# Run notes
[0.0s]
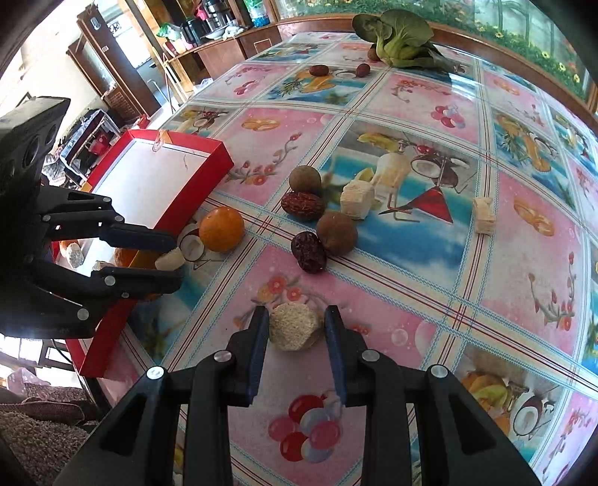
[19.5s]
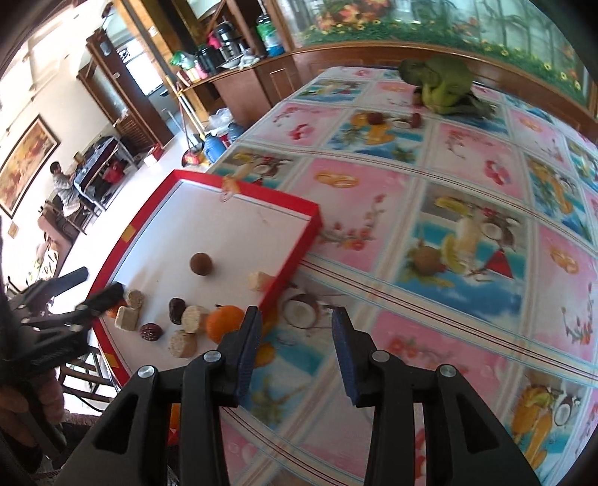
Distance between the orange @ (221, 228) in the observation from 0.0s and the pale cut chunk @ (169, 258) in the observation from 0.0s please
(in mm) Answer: ~52 mm
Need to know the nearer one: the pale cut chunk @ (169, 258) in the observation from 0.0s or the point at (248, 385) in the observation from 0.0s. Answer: The point at (248, 385) in the observation from 0.0s
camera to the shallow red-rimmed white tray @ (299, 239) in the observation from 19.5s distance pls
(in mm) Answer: ~186 mm
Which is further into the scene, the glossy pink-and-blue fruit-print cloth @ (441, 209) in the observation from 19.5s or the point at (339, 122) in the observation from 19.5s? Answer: The point at (339, 122) in the observation from 19.5s
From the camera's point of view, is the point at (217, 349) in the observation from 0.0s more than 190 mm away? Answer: No
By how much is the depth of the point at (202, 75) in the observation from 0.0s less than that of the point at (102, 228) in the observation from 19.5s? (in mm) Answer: 759 mm
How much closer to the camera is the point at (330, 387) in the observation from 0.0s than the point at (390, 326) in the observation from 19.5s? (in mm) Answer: 48 mm
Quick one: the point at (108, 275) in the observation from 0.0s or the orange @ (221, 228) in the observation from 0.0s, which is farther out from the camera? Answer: The orange @ (221, 228) in the observation from 0.0s
